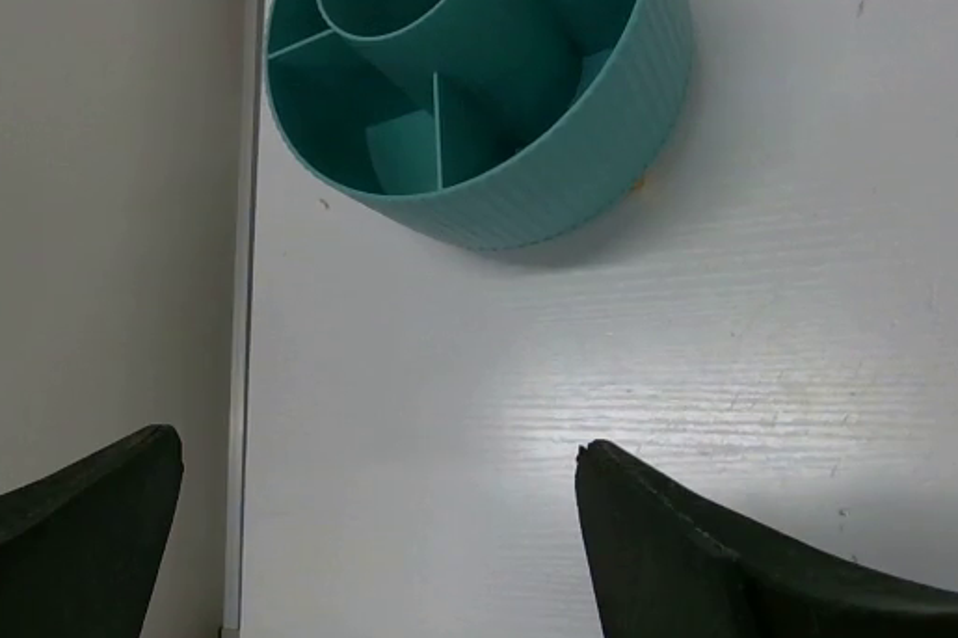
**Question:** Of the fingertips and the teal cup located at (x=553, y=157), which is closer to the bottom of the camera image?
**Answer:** The fingertips.

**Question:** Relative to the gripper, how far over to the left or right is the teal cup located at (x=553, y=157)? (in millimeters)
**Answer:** Right: 52 millimeters.

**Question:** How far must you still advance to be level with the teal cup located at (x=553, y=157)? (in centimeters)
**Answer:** 11.3 centimeters.

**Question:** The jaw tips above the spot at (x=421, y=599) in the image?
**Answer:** Yes.

